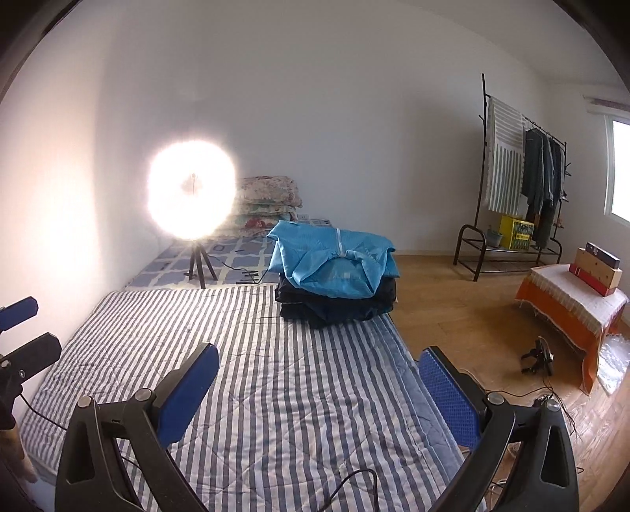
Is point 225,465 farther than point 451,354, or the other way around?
point 451,354

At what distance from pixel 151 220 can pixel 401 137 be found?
1765 millimetres

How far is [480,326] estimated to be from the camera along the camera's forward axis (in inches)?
43.25

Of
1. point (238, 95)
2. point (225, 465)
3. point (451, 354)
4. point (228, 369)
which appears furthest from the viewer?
point (238, 95)

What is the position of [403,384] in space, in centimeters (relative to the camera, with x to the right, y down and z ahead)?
(16.6, 23.4, 42.6)

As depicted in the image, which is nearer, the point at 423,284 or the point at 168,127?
the point at 168,127

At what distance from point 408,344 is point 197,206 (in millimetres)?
1033

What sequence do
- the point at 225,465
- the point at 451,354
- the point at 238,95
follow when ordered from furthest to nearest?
the point at 238,95
the point at 451,354
the point at 225,465

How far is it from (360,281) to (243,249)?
60.0cm

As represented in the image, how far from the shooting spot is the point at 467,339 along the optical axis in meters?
1.015

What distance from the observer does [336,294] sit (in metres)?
0.519

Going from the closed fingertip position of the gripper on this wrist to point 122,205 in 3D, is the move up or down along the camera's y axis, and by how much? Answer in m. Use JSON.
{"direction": "up", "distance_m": 0.303}

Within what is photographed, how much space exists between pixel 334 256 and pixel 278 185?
892 mm

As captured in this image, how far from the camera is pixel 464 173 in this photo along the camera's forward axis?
1.751 m

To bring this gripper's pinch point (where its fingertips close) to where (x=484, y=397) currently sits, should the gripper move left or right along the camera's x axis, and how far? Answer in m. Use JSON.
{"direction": "right", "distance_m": 0.061}

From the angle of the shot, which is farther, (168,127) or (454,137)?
(454,137)

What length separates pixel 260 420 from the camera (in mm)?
355

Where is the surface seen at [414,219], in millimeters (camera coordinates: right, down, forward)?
(812, -406, 1953)

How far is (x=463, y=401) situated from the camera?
0.069 m

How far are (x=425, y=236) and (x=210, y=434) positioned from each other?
214.5 cm

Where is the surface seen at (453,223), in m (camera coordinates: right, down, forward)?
(1.241, -0.397, 2.000)

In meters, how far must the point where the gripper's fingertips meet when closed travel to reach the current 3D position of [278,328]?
0.467

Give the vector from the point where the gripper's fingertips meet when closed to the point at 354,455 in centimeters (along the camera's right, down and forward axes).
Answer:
(5.6, 26.5, 17.2)

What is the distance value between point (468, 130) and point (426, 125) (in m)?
0.430

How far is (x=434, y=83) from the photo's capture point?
4.440ft

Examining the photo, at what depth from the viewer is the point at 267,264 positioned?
0.864 meters

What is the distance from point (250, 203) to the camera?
132.6 centimetres
